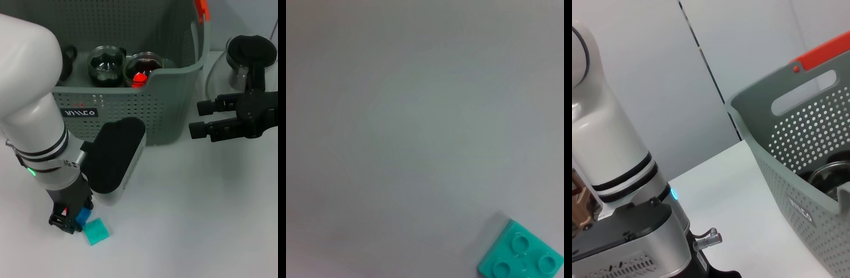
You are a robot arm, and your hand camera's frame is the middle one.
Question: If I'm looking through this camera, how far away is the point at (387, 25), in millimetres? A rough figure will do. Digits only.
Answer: 203

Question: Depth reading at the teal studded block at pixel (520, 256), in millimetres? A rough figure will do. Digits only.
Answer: 184

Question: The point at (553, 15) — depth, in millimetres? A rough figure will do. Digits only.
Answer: 204

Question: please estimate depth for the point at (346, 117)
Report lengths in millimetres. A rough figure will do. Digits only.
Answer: 198

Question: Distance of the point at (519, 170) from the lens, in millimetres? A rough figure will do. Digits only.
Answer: 195

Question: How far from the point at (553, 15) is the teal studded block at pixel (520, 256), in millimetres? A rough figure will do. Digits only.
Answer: 134

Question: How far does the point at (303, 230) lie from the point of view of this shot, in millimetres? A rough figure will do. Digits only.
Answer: 192

